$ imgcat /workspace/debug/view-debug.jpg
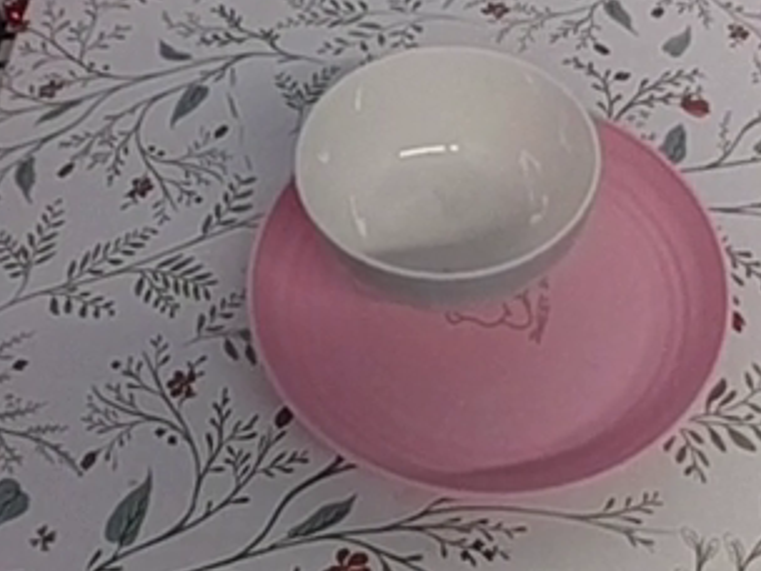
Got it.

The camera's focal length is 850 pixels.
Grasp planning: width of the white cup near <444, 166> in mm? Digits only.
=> 115
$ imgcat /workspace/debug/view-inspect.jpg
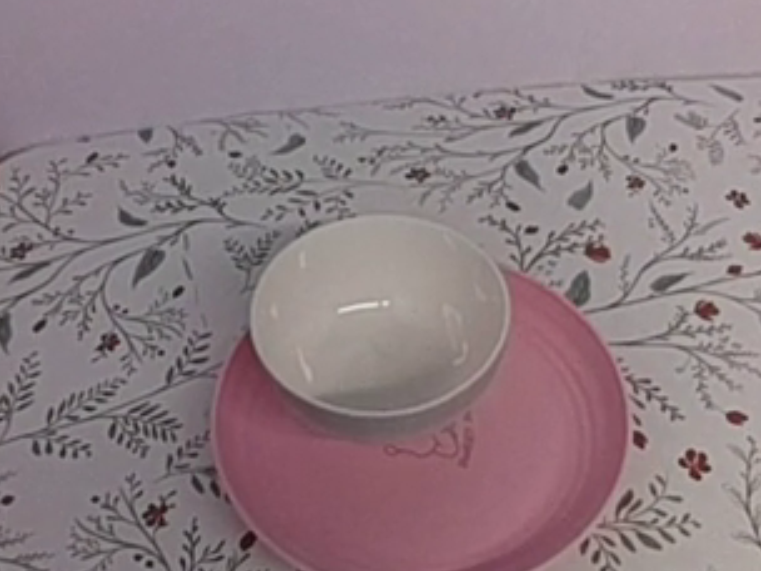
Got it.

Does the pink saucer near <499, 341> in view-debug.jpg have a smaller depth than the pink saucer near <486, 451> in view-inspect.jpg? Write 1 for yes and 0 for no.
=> 1
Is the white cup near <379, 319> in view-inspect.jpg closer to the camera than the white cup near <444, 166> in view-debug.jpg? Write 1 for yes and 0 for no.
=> 0
